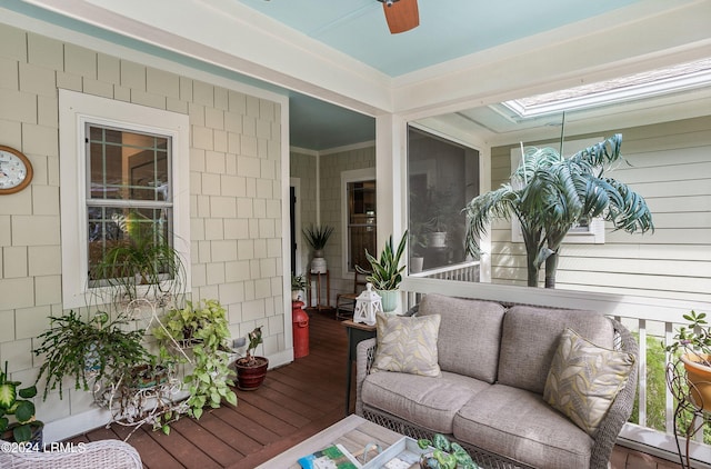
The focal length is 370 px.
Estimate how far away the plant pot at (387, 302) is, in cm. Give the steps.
Opposite edges: (388, 290), (388, 312)
Actual size ≈ 19.7 cm
Apparent size = 312 − 290 = 22 px
Depth = focal length × actual size ÷ apparent size = 370 × 19.7 ÷ 22 = 331.3 cm
